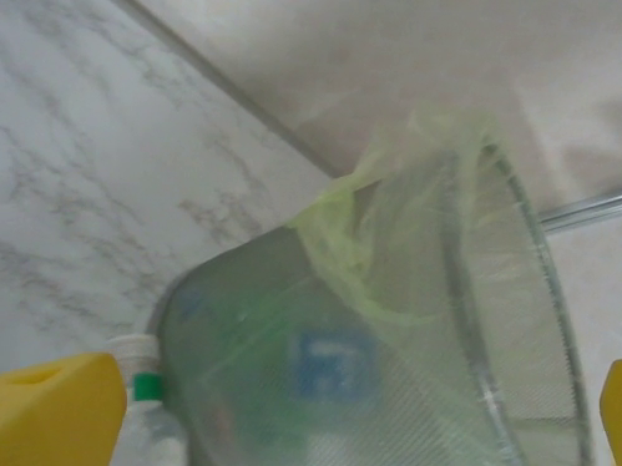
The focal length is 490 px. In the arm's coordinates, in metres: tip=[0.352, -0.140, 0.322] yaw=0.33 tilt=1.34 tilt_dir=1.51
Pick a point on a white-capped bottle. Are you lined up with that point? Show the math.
White-capped bottle: pixel (145, 444)
Going straight down, the gripper lands: left of the image
Gap right in the image ≈ 0.132 m
Gap up in the image ≈ 0.033 m
Image right, in the arm's axes = (cos(yaw), sin(yaw)) = (cos(0.33), sin(0.33)) = (0.946, 0.324)
Image up, in the arm's axes = (-sin(yaw), cos(yaw)) = (-0.324, 0.946)
Move = gap right * image right + gap up * image up = 0.132 * (0.946, 0.324) + 0.033 * (-0.324, 0.946) = (0.114, 0.074) m
Goal = tip + move = (0.352, -0.140) + (0.114, 0.074) = (0.466, -0.066) m
Distance to move = sqrt(0.114^2 + 0.074^2) = 0.136 m
Lined up (within 0.02 m)? 0.136 >= 0.02, so no
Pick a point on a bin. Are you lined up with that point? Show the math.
Bin: pixel (372, 368)
Going straight down, the gripper lands: left of the image
Gap right in the image ≈ 0.135 m
Gap up in the image ≈ 0.056 m
Image right, in the arm's axes = (cos(yaw), sin(yaw)) = (cos(0.33), sin(0.33)) = (0.946, 0.324)
Image up, in the arm's axes = (-sin(yaw), cos(yaw)) = (-0.324, 0.946)
Move = gap right * image right + gap up * image up = 0.135 * (0.946, 0.324) + 0.056 * (-0.324, 0.946) = (0.110, 0.097) m
Goal = tip + move = (0.352, -0.140) + (0.110, 0.097) = (0.462, -0.043) m
Distance to move = sqrt(0.110^2 + 0.097^2) = 0.147 m
Lined up (within 0.02 m)? 0.147 >= 0.02, so no
